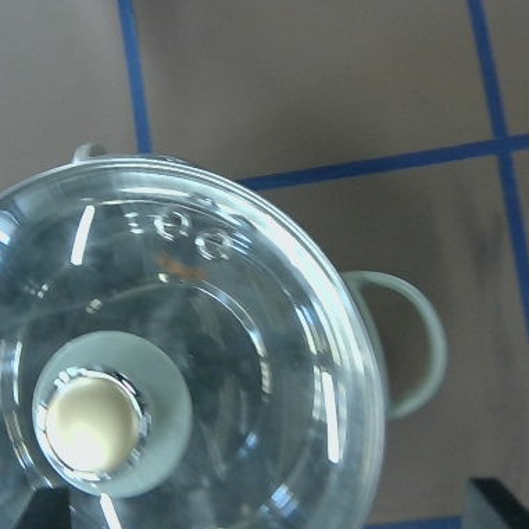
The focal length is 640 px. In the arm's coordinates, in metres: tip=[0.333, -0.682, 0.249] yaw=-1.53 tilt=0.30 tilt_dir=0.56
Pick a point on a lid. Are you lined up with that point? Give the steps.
Lid: pixel (231, 383)
Going straight down, the gripper lands at: (291, 426)
Offset right in the image ≈ -0.031 m
Offset up in the image ≈ 0.021 m
Image right, in the arm's axes = (cos(yaw), sin(yaw)) = (cos(-1.53), sin(-1.53)) = (0.041, -0.999)
Image up, in the arm's axes = (-sin(yaw), cos(yaw)) = (0.999, 0.041)
Move = offset right × image right + offset up × image up = -0.031 × (0.041, -0.999) + 0.021 × (0.999, 0.041) = (0.020, 0.032) m
Target = tip + move = (0.333, -0.682) + (0.020, 0.032) = (0.353, -0.650) m
Distance to move = √(0.020² + 0.032²) = 0.038 m
Lined up (within 0.02 m)? 0.038 ≥ 0.02, so no
